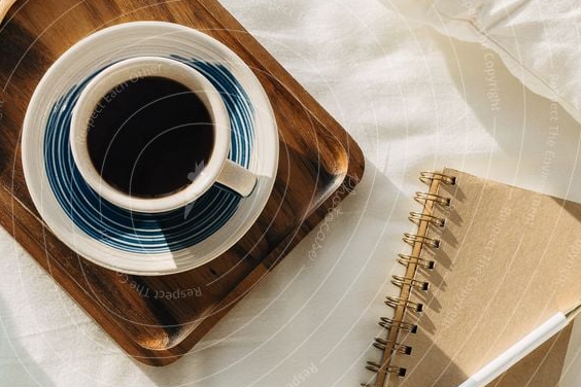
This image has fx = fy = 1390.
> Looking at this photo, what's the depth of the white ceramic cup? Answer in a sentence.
Judging by eye, the white ceramic cup is 77.3 centimeters from the camera.
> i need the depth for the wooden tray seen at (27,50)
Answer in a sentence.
From where the picture was taken, the wooden tray seen at (27,50) is about 82.0 centimeters away.
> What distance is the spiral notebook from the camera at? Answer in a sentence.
The spiral notebook has a depth from the camera of 83.3 centimeters.
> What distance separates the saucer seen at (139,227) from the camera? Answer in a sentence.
In camera coordinates, the saucer seen at (139,227) has a depth of 78.5 centimeters.
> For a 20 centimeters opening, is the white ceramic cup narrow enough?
yes
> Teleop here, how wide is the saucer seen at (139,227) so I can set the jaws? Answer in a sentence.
From the image, the width of the saucer seen at (139,227) is estimated at 14.3 centimeters.
